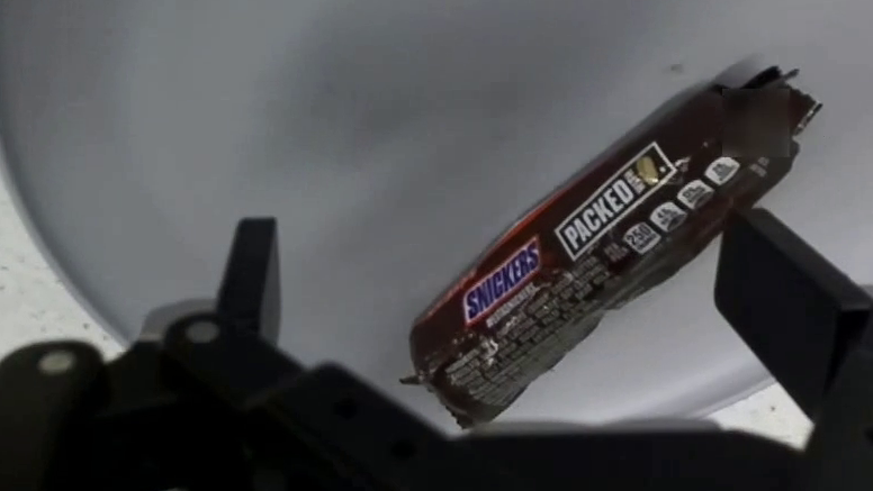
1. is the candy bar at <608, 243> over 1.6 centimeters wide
yes
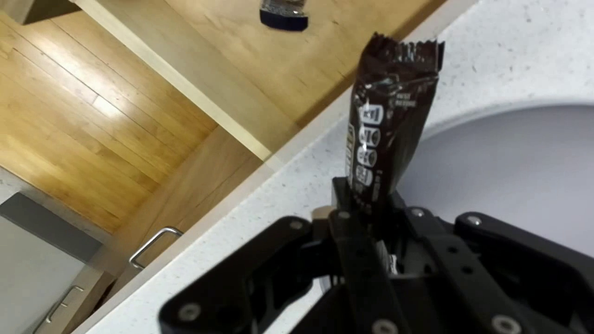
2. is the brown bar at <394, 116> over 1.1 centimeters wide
yes
